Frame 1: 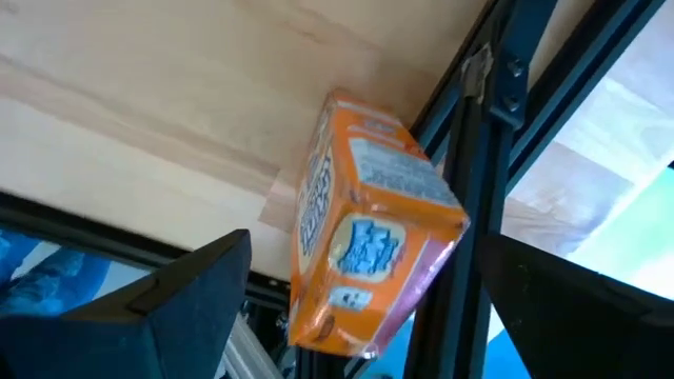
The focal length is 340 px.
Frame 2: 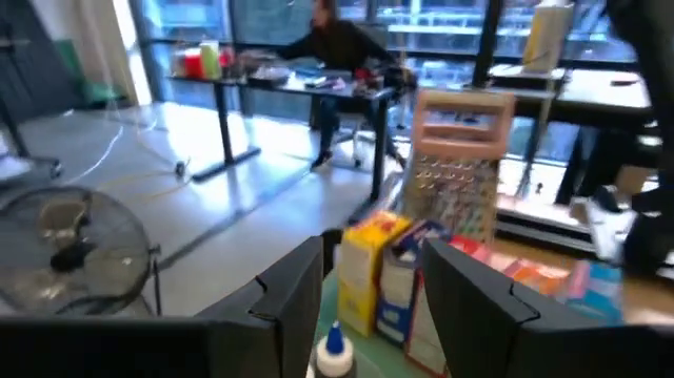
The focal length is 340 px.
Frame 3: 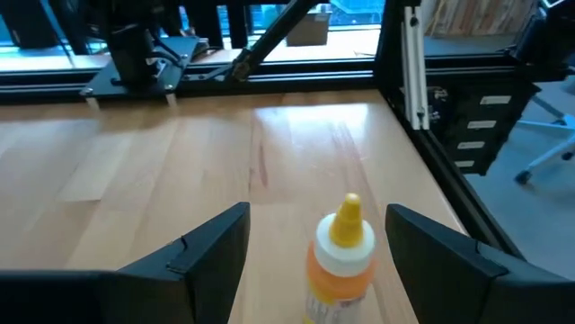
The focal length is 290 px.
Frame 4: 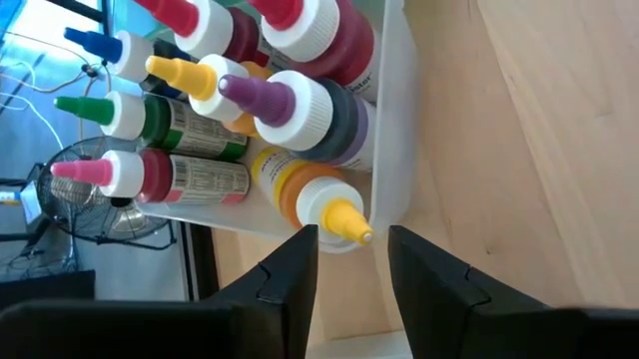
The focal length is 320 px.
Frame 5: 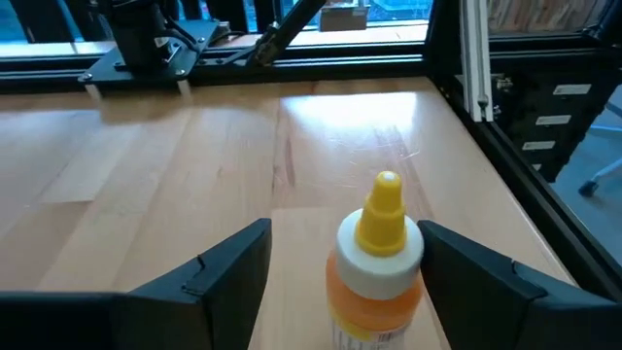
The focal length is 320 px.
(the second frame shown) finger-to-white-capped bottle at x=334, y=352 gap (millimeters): 174
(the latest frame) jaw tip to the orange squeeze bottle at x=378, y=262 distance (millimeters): 21
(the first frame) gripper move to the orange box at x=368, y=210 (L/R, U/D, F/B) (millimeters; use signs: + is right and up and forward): -1, 14, -4
